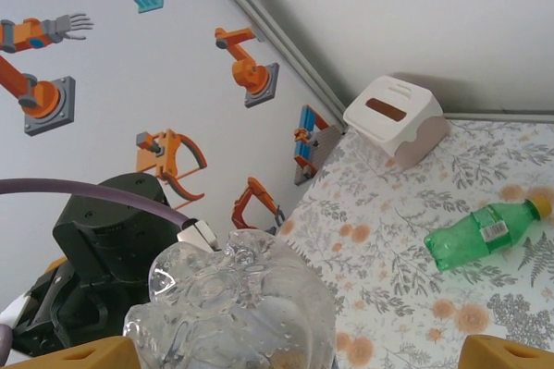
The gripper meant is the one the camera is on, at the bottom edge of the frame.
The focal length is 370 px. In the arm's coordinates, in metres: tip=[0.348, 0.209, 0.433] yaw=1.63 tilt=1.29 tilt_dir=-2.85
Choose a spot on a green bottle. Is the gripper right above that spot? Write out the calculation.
Green bottle: at (481, 236)
Going straight down, the gripper lands: below the picture
Gap right in the picture: about 0.021 m
Gap up in the picture: about 0.266 m
Picture right, in the arm's axes = (cos(yaw), sin(yaw)) = (cos(1.63), sin(1.63)) = (-0.059, 0.998)
Picture up, in the arm's axes = (-sin(yaw), cos(yaw)) = (-0.998, -0.059)
Move = gap right * picture right + gap up * picture up = 0.021 * (-0.059, 0.998) + 0.266 * (-0.998, -0.059) = (-0.267, 0.005) m
Target = tip + move = (0.348, 0.209) + (-0.267, 0.005) = (0.081, 0.214) m
Distance to move = sqrt((-0.267)^2 + 0.005^2) = 0.267 m
Lined up (within 0.02 m)? 0.267 >= 0.02, so no
